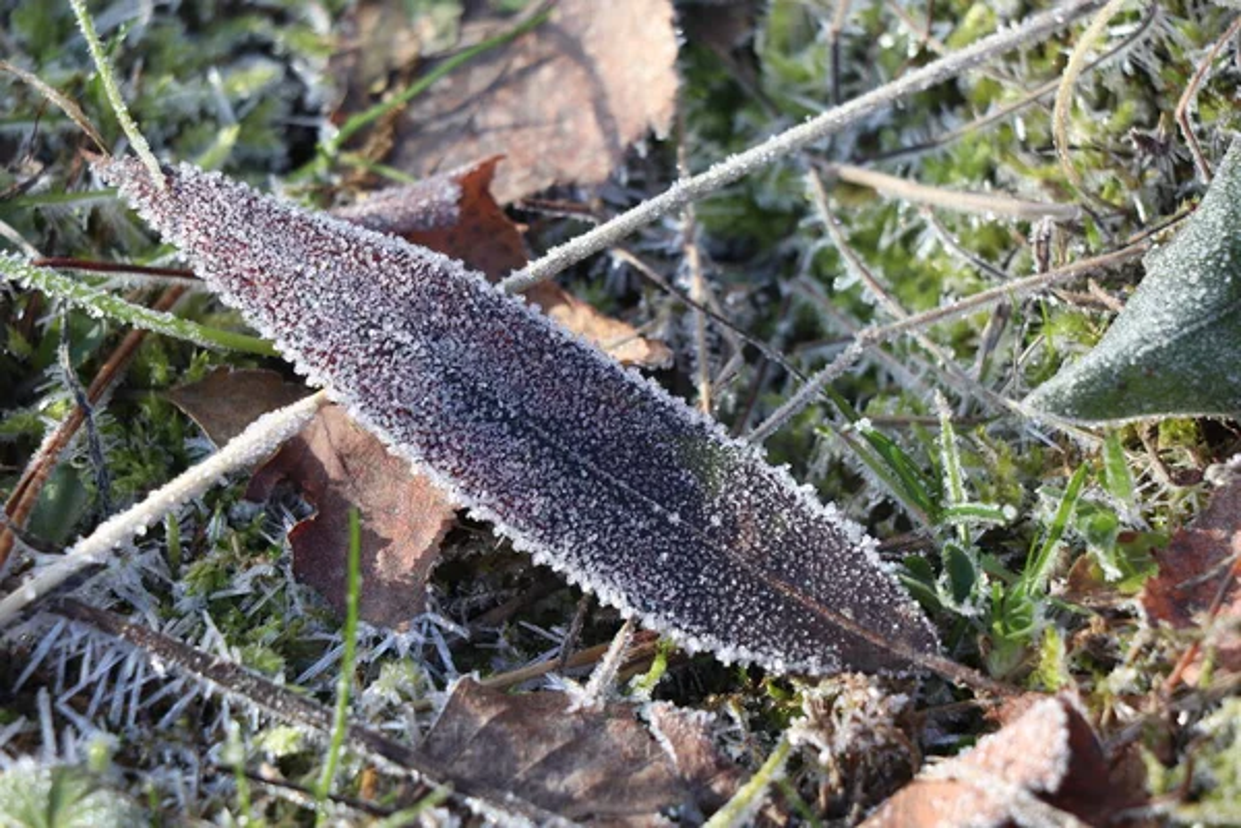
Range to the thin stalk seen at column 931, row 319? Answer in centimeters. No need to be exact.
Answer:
Around 14 centimeters.
